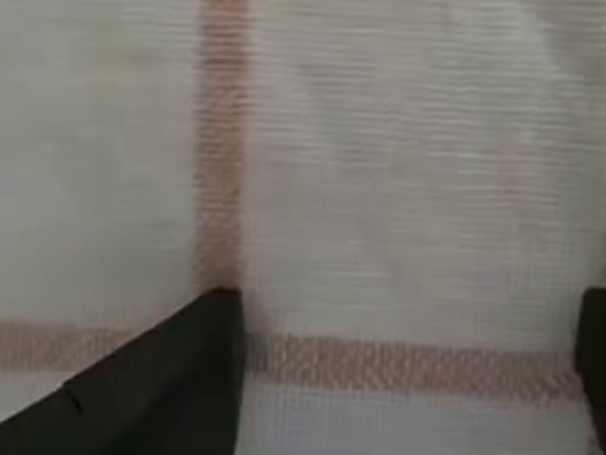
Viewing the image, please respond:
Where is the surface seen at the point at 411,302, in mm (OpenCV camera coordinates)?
(15, 10, 112)

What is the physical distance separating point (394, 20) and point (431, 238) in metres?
0.030

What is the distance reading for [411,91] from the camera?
0.107m

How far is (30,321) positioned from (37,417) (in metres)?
0.044

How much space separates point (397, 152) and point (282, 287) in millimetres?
25

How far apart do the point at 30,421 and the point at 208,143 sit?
4.9 centimetres

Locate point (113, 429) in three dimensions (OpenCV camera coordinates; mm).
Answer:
(-16, 17, 68)

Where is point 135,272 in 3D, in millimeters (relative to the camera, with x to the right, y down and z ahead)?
(-23, 6, 111)

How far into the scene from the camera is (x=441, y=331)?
113 millimetres

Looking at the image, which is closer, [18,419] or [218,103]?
[18,419]

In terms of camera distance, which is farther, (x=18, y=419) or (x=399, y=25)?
(x=399, y=25)

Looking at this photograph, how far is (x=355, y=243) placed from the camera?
11.0cm

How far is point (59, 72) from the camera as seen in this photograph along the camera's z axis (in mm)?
107

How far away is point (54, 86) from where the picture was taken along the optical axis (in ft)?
0.351

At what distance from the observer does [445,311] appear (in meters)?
0.112

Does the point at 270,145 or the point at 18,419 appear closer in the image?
the point at 18,419

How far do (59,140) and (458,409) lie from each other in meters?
0.068

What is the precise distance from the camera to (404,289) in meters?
0.112

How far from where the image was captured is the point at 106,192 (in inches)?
4.31

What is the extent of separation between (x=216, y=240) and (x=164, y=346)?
0.087 feet

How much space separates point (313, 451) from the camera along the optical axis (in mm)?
116
